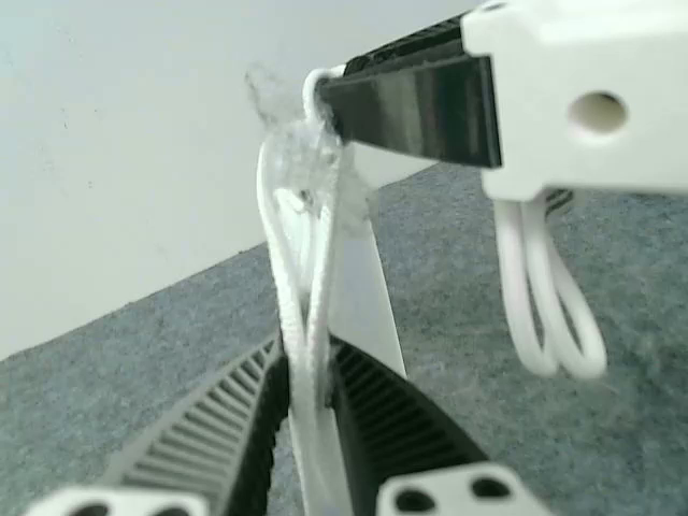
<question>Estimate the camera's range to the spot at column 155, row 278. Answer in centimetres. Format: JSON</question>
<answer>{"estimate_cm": 51.2}</answer>
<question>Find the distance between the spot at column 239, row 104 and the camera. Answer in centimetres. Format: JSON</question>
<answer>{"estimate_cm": 46.5}</answer>
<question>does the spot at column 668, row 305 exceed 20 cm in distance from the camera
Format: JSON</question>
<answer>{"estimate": true}</answer>
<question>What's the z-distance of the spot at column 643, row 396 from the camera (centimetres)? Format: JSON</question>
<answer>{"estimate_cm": 26.6}</answer>
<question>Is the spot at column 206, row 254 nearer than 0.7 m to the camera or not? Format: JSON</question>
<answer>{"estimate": true}</answer>
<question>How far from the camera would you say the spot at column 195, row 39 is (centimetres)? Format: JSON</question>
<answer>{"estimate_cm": 42.4}</answer>
